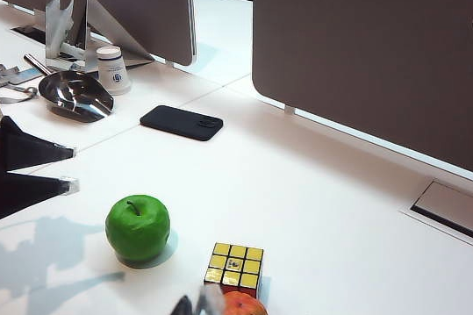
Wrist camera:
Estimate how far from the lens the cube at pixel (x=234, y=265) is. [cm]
44.1 centimetres, roughly.
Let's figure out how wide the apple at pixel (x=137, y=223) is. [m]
I'd put it at 0.078 metres.
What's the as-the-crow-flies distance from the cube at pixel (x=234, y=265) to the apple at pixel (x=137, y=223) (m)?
Approximately 0.131 metres.
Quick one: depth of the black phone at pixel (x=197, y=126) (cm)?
Maybe 79.5 centimetres.
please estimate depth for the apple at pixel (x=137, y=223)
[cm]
48.4 centimetres from the camera.
